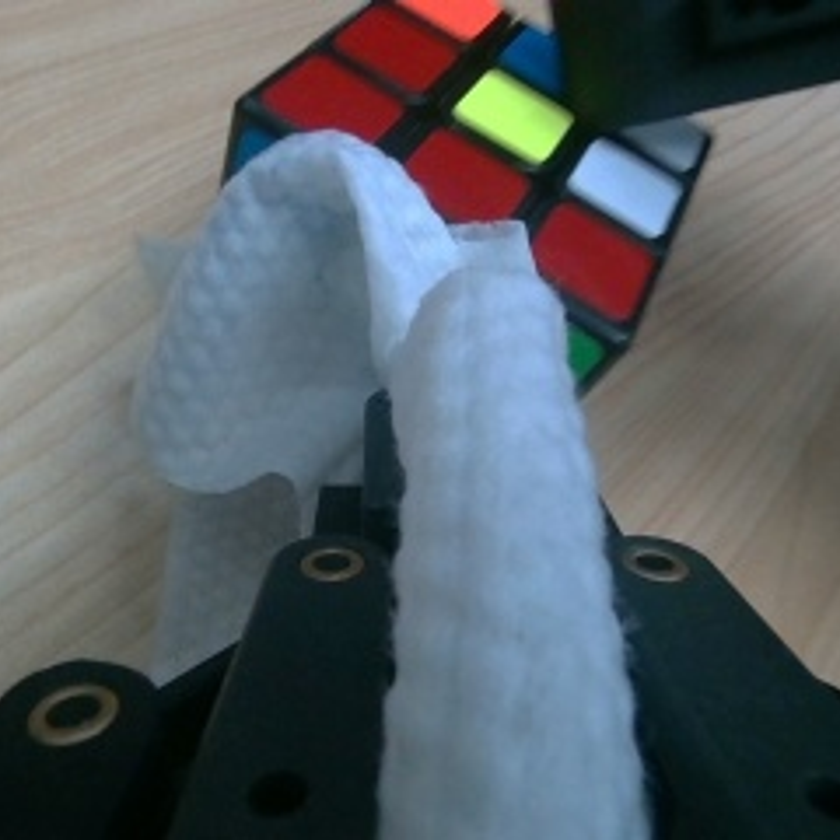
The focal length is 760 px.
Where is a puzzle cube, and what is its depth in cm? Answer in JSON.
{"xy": [432, 78], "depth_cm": 10.6}
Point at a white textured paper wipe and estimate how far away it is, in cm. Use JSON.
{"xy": [330, 264], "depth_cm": 8.8}
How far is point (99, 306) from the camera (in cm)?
13.7
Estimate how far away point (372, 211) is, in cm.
7.7
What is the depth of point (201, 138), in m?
0.167
